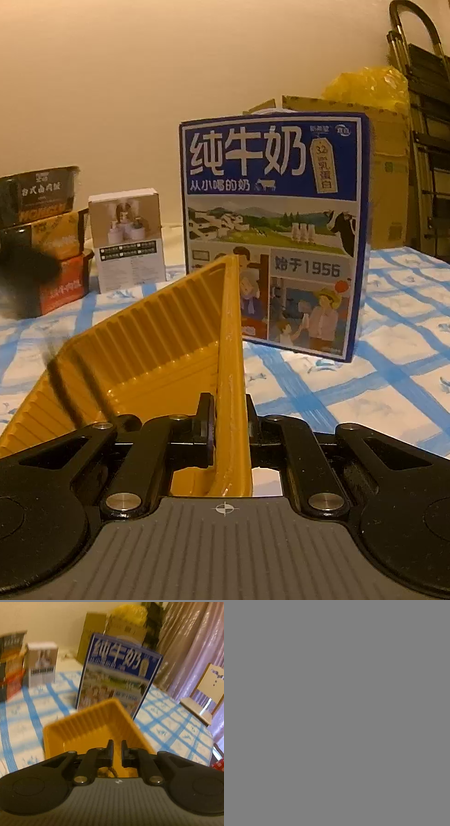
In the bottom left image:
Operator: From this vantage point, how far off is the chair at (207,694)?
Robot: approximately 117 cm
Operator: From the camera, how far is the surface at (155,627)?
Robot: approximately 142 cm
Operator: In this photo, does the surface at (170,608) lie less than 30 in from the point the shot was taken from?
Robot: no
